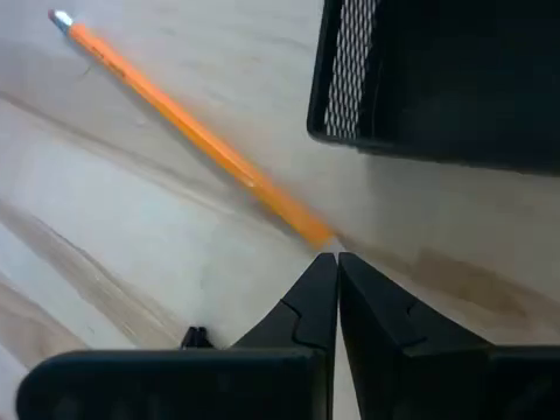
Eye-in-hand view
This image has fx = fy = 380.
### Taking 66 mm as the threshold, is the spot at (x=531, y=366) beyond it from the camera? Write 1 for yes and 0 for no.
0

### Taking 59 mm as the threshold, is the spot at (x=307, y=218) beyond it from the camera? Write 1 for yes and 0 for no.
1

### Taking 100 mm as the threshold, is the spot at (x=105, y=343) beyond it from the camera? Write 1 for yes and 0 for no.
1

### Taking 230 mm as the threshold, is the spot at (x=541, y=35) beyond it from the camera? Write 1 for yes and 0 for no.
0

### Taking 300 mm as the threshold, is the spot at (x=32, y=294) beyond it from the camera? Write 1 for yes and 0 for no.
0

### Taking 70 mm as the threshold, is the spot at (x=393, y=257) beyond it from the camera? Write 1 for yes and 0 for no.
1

